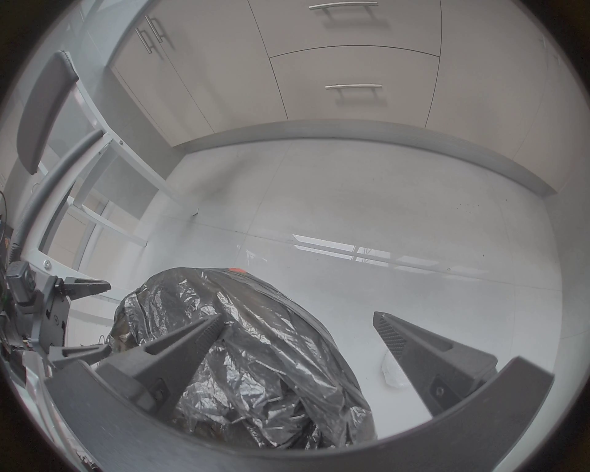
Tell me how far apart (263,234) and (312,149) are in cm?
37.6

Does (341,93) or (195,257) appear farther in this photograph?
(195,257)

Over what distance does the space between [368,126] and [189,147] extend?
3.315 ft

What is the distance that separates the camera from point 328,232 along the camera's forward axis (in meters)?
0.396

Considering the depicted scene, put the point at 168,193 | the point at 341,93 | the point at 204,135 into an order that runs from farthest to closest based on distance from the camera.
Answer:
the point at 204,135 > the point at 168,193 > the point at 341,93

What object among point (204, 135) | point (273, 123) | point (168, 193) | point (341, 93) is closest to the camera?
point (341, 93)

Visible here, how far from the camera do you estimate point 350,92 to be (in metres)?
0.343

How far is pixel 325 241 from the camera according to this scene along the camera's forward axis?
0.387m

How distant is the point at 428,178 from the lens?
1.278 ft

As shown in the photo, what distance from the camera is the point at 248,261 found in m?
0.414

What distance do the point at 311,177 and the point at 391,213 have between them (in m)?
0.263

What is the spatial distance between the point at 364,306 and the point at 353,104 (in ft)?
1.777

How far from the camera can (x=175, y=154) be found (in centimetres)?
79.2

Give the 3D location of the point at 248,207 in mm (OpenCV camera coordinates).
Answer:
(-148, -92, 500)

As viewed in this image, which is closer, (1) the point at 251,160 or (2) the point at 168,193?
(2) the point at 168,193

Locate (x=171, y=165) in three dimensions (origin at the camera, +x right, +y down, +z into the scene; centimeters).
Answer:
(-76.7, -44.0, 78.8)

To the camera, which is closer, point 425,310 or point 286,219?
point 425,310

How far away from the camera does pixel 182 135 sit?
25.73 inches

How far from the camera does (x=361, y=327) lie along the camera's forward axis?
0.284m

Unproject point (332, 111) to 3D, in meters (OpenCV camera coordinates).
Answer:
(0.121, -0.392, 0.418)

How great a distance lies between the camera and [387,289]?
303mm

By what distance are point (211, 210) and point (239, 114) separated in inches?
15.25

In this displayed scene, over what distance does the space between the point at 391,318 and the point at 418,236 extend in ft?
1.178
